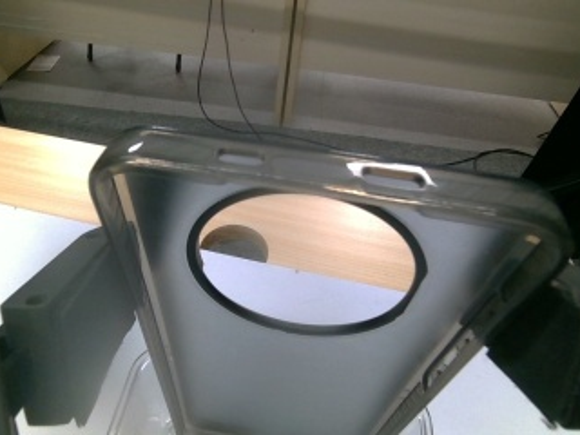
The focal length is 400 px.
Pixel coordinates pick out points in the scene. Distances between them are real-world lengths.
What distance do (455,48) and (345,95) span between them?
0.55 meters

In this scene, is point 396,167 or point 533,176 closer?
point 396,167

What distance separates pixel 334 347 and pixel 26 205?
296 mm

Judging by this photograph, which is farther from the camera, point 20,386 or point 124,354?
point 124,354

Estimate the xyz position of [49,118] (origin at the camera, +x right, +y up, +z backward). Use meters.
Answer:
(-0.921, 0.379, -1.434)

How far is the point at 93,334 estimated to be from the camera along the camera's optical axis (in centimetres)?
7.1

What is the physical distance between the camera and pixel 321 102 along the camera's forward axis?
164.3 centimetres

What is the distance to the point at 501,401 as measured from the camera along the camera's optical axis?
21.1cm

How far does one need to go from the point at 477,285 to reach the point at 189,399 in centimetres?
11.9

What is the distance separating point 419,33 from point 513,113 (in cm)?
78.7

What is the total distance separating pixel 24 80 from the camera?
157.8cm

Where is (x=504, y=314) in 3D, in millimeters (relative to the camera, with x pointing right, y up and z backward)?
(38, -17, -72)

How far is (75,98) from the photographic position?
1.52 metres

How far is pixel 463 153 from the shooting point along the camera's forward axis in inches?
60.31

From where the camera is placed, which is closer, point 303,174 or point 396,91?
point 303,174

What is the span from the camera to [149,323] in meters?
0.09

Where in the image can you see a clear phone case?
[328, 299]

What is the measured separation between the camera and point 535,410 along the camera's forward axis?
210 millimetres
